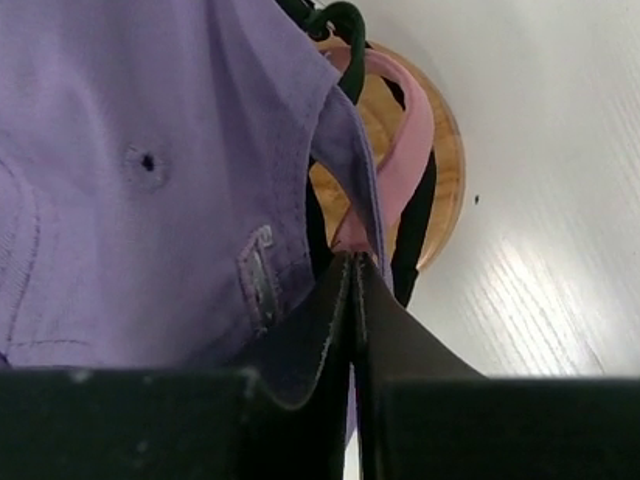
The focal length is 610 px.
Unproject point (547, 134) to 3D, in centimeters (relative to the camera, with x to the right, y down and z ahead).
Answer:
(12.1, -5.7, 31.2)

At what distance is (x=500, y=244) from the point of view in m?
0.330

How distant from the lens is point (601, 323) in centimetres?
31.6

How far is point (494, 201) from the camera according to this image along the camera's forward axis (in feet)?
1.076

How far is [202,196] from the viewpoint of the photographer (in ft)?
0.447

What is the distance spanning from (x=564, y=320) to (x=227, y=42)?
0.255 m

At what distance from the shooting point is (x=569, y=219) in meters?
0.314

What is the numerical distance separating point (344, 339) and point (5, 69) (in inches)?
3.62

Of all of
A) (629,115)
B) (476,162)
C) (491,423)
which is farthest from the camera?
(476,162)

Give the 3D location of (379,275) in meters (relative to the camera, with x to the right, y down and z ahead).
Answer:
(0.012, 0.007, 0.126)

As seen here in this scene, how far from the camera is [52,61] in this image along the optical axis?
0.125 m

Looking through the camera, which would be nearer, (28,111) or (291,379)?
(291,379)

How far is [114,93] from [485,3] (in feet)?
0.816

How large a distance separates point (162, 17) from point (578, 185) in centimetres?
24.6

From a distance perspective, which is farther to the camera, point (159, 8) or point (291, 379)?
point (159, 8)

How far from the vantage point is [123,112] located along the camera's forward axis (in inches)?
5.05

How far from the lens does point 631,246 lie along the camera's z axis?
304mm
